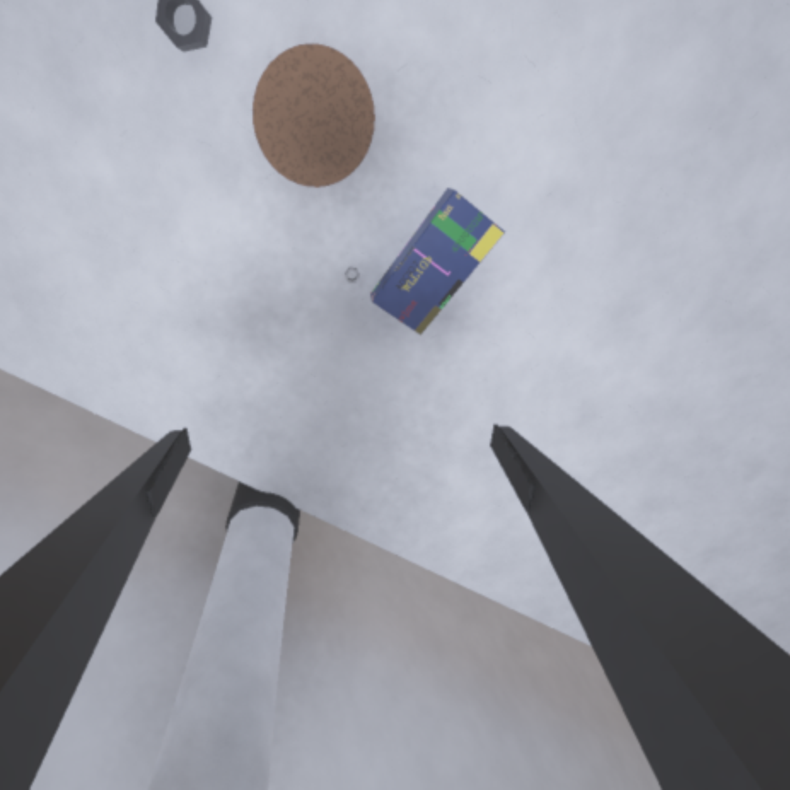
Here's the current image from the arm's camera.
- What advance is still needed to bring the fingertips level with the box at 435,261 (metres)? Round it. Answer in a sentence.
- Along where the gripper points, the separation between its tips and the box at 435,261 is 0.26m.
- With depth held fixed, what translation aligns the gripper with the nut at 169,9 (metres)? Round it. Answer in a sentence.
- Relative to where the gripper currently aims, the nut at 169,9 lies 0.12m left and 0.17m up.
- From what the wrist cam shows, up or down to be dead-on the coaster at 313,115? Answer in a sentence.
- Going by the hand-eye camera, the hand must shift toward the coaster at 313,115 up.
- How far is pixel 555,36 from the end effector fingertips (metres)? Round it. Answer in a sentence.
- The gap between the jaw tips and pixel 555,36 is about 0.37m.
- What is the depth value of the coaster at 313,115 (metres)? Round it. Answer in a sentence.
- Relative to the camera, the coaster at 313,115 sits at a depth of 0.34m.
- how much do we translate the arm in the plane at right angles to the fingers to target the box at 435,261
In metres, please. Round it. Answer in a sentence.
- To point right at the box at 435,261, I need to shift 0.08m right and 0.00m up.
